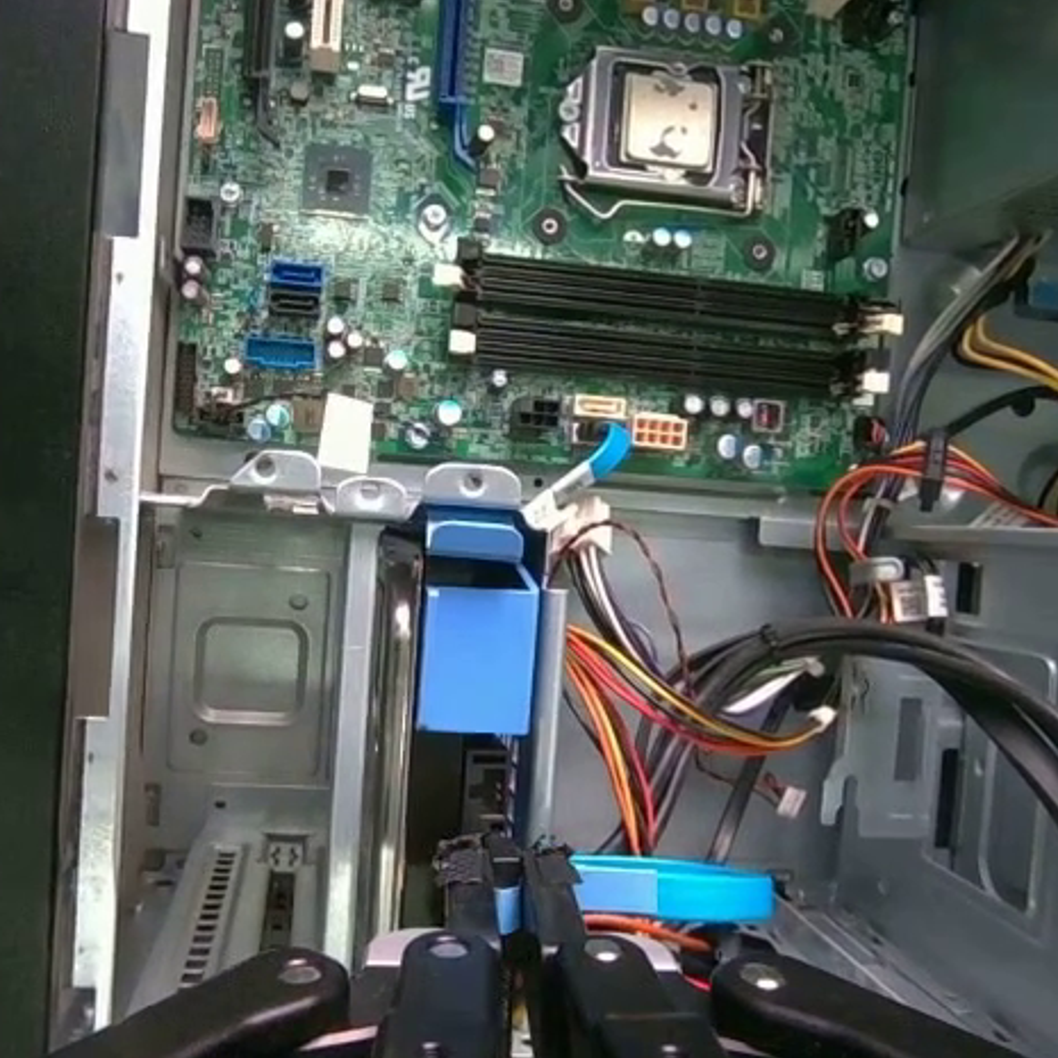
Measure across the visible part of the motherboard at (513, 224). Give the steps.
Physical size: about 24.9 cm
Edge pixels: (182, 212), (889, 239)
Size in pixels = sqrt((889 - 182)^2 + (239 - 212)^2) = 708 px
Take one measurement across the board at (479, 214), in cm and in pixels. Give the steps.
Physical size: about 24.8 cm
Edge pixels: (190, 194), (891, 244)
Size in pixels = sqrt((891 - 190)^2 + (244 - 194)^2) = 703 px
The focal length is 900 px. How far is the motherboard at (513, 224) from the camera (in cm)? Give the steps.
Depth = focal length * physical size / size in pixels = 900 * 24.9 / 708 = 31.7 cm
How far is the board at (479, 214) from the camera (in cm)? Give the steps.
Depth = focal length * physical size / size in pixels = 900 * 24.8 / 703 = 31.7 cm
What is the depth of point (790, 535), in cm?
32.7
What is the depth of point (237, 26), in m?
0.294
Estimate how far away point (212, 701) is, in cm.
31.2
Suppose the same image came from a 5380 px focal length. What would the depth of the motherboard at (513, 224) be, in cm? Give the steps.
Depth = focal length * physical size / size in pixels = 5380 * 24.9 / 708 = 189.2 cm
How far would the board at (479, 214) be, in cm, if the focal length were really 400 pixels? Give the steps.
Depth = focal length * physical size / size in pixels = 400 * 24.8 / 703 = 14.1 cm
